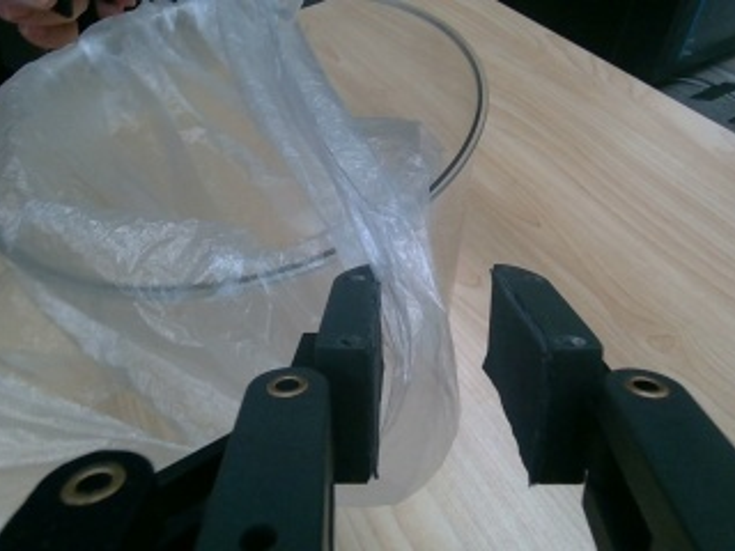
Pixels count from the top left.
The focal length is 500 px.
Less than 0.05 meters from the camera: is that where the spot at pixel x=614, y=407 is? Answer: No.
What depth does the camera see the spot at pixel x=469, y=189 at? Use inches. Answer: 13.9 inches.
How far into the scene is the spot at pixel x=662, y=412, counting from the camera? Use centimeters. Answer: 6.0 centimeters.
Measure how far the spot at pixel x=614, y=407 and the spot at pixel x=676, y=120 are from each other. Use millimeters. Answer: 406 millimeters.
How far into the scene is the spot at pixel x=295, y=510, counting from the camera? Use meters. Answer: 0.049 meters.
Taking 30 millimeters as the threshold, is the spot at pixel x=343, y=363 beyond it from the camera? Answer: Yes.
